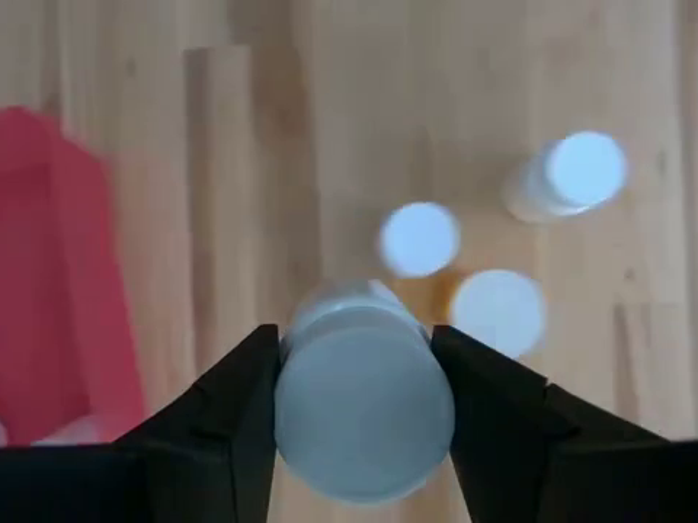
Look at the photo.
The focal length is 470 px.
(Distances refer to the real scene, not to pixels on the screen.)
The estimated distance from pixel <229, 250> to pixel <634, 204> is 26 centimetres.
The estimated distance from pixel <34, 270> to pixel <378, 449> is 32 centimetres.
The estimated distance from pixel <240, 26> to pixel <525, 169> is 20 centimetres.
